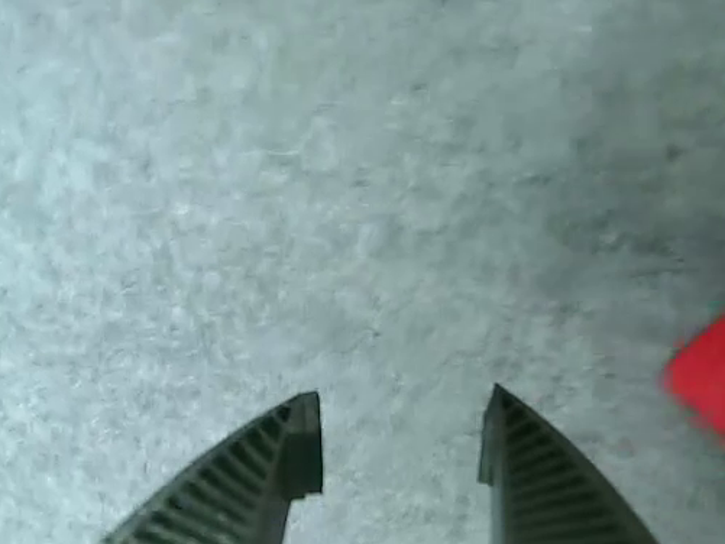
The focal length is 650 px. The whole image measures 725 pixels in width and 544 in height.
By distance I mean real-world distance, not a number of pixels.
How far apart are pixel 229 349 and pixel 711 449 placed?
0.647ft

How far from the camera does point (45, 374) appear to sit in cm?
29.1

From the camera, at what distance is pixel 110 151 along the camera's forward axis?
289 mm

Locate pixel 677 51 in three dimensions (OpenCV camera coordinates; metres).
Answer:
(0.121, -0.084, 0.256)

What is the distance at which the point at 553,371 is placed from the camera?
26.0 centimetres

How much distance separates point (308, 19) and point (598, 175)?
0.13 metres

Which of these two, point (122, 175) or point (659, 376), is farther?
point (122, 175)

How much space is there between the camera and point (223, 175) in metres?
0.28

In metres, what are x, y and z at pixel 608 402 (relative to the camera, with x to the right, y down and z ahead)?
(0.097, 0.052, 0.257)

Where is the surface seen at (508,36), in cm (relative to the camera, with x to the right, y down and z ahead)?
(5.8, -9.3, 26.6)

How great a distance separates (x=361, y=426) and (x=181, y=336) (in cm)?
8.7

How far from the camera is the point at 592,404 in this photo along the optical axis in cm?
25.7

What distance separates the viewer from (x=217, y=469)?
10.5 cm

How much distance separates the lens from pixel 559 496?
97 mm

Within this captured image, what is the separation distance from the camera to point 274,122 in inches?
10.98

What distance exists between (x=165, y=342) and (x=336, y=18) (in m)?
0.15

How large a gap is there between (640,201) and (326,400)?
0.487 feet

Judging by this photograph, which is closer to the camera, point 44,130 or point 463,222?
point 463,222

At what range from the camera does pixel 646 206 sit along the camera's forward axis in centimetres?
25.7

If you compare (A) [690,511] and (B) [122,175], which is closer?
(A) [690,511]

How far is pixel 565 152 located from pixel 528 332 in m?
0.07
